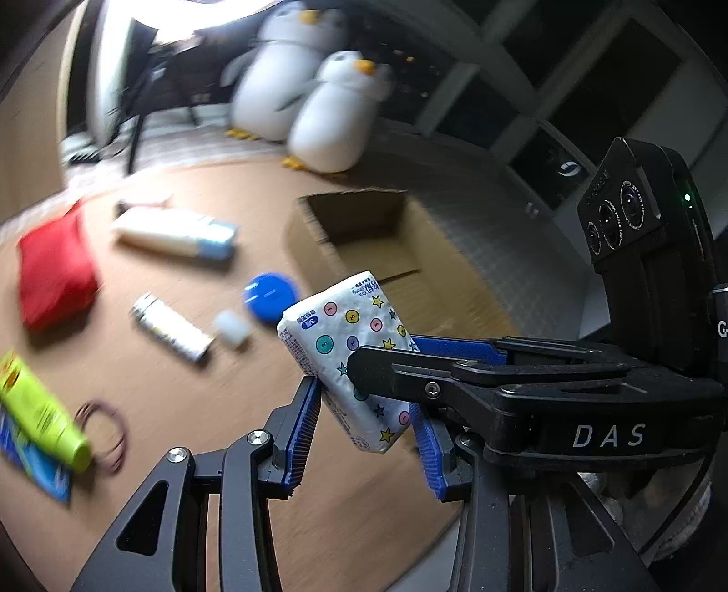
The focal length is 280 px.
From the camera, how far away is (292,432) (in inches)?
3.22

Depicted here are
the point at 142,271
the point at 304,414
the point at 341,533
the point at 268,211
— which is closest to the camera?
the point at 304,414

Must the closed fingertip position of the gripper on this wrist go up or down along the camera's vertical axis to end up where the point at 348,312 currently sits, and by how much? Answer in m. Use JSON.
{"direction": "up", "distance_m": 0.034}

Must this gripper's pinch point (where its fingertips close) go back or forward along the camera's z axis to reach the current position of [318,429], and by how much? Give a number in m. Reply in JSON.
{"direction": "forward", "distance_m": 0.084}

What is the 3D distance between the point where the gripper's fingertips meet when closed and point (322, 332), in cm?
3.4

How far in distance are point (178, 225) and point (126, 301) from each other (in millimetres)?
90

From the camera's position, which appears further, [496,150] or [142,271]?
[496,150]

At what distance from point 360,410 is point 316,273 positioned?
0.169m

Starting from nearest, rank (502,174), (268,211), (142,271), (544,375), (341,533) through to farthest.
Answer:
(544,375) < (341,533) < (142,271) < (268,211) < (502,174)

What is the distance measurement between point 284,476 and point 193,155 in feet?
1.465

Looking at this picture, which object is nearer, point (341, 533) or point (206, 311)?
point (341, 533)

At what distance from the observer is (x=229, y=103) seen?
392 mm

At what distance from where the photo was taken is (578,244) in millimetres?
1061

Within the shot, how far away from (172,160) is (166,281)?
0.751ft

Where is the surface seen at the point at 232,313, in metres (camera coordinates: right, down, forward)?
(-0.120, 0.002, 0.234)

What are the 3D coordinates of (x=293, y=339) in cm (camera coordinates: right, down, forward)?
(-3.0, 1.2, 11.3)

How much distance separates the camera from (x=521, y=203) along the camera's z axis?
93.8cm

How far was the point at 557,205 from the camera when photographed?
43.15 inches

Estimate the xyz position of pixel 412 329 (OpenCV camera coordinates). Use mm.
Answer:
(53, 21, 311)

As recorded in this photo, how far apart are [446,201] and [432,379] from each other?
56.5cm

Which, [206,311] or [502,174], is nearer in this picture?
[206,311]

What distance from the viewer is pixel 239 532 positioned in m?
0.042

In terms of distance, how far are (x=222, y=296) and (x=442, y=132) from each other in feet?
3.326

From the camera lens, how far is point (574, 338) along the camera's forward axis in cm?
53.7

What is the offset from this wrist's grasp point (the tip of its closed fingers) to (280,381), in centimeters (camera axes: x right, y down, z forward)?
(-7.1, 2.5, 9.3)

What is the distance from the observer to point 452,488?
0.064m

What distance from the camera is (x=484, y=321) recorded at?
0.321 m
